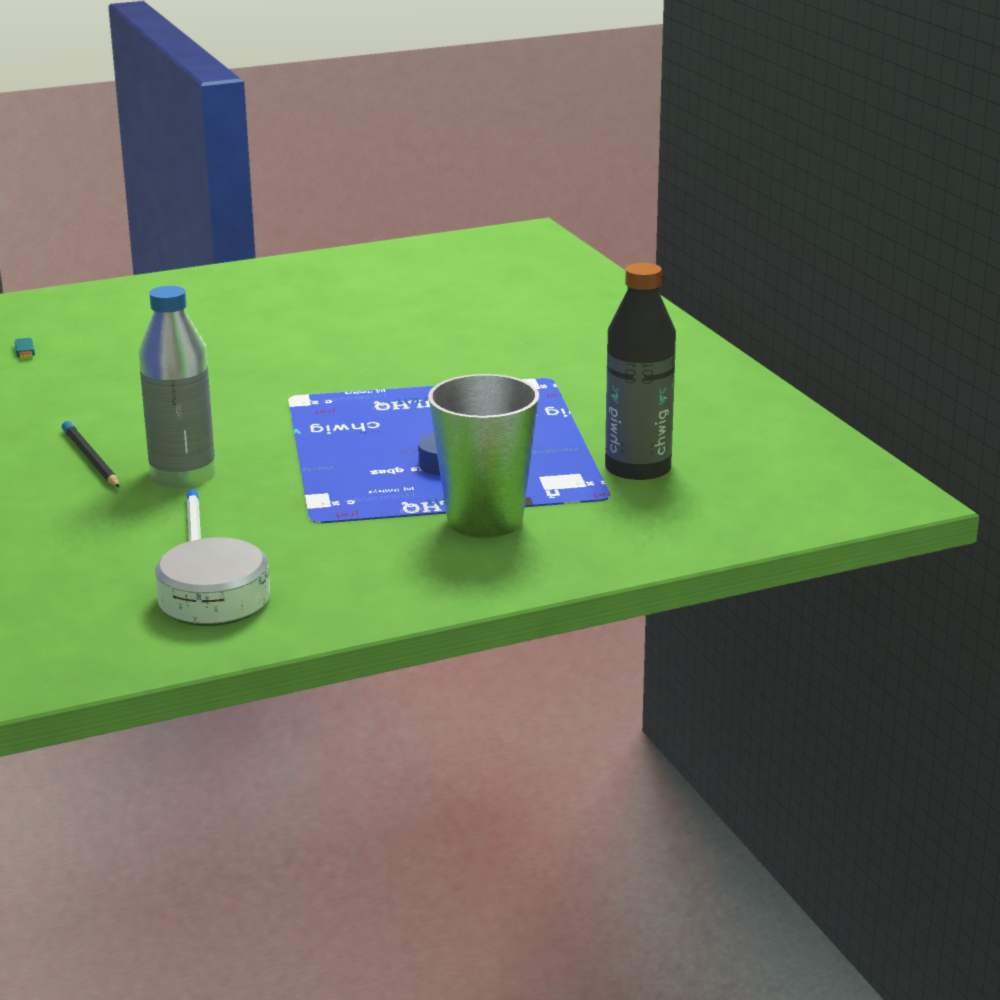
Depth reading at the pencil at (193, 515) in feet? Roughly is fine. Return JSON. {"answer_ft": 5}
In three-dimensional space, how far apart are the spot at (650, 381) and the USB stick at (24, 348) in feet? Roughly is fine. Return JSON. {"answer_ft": 2}
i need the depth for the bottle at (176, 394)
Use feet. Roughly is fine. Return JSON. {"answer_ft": 5}
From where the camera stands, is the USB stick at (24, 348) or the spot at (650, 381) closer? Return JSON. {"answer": "spot at (650, 381)"}
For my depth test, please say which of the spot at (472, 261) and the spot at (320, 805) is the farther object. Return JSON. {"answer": "spot at (320, 805)"}
